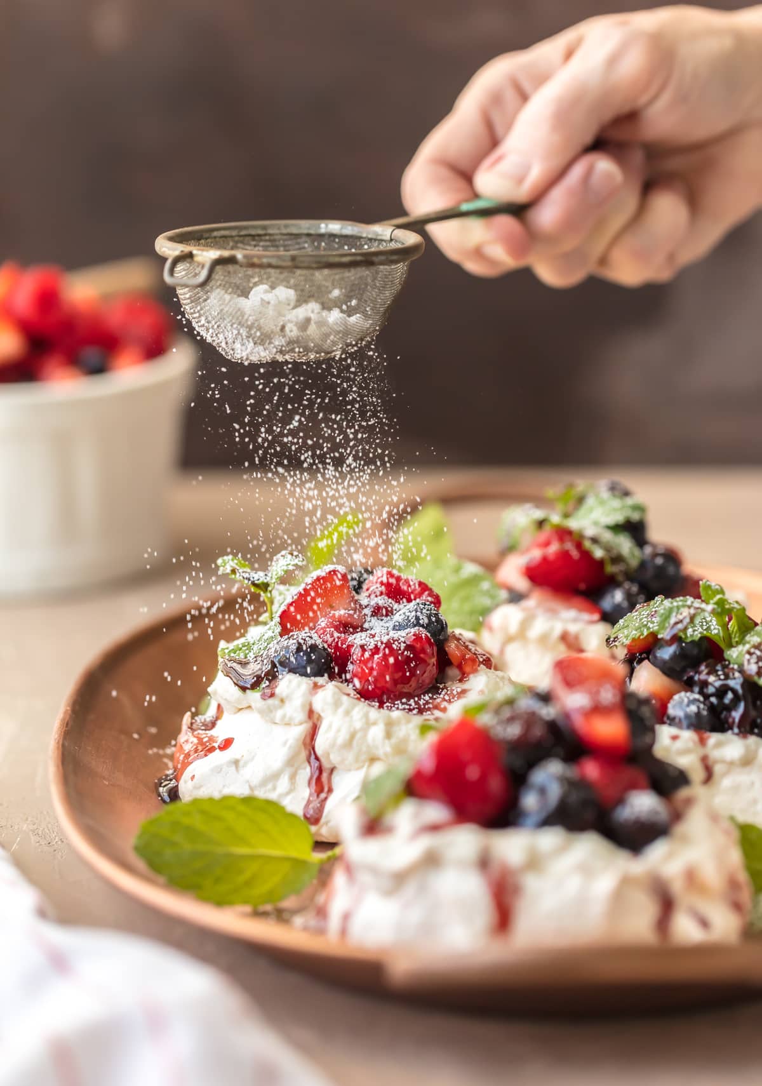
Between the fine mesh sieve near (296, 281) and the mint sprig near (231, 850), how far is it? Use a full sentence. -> From the mint sprig near (231, 850) to the fine mesh sieve near (296, 281) it is 14.8cm.
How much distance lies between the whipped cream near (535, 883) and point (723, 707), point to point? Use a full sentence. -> distance from the whipped cream near (535, 883) to point (723, 707) is roughly 10.0cm
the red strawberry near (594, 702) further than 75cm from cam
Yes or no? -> no
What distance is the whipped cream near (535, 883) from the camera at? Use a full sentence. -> Seen from the camera, the whipped cream near (535, 883) lies at a depth of 34.5cm.
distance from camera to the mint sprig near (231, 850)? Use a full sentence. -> From where the picture was taken, the mint sprig near (231, 850) is about 38.8cm away.
